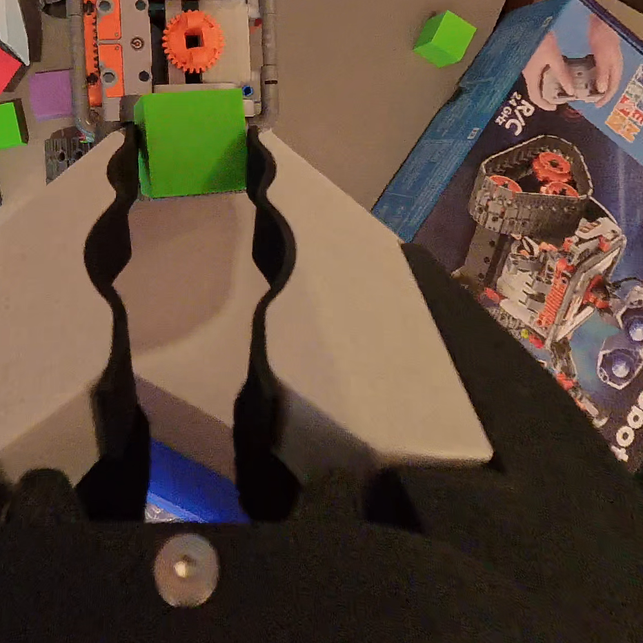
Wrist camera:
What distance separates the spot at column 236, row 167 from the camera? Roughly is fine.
13 cm.
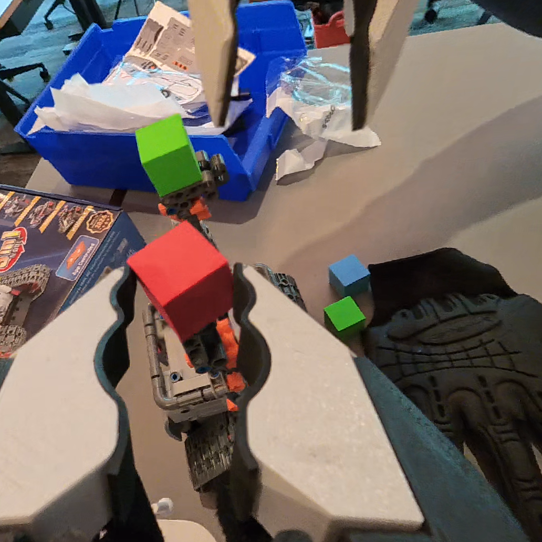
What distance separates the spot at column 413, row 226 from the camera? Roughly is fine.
44 cm.
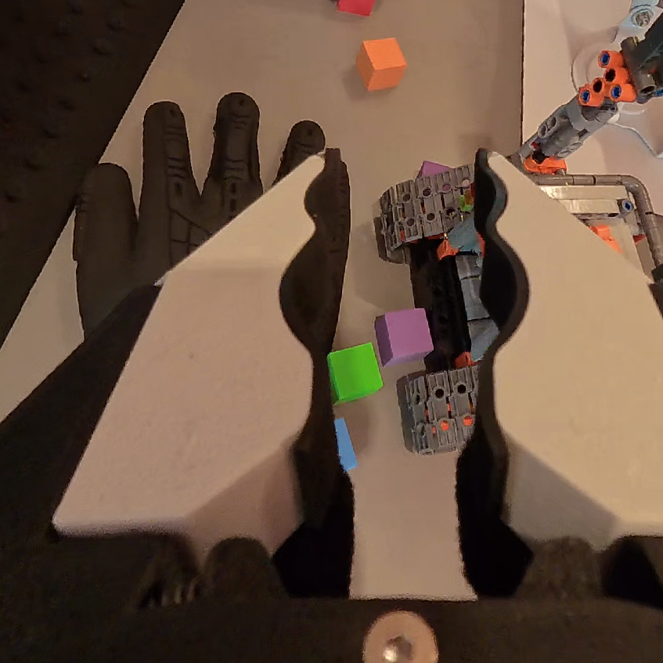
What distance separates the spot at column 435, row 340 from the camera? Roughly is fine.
36 cm.
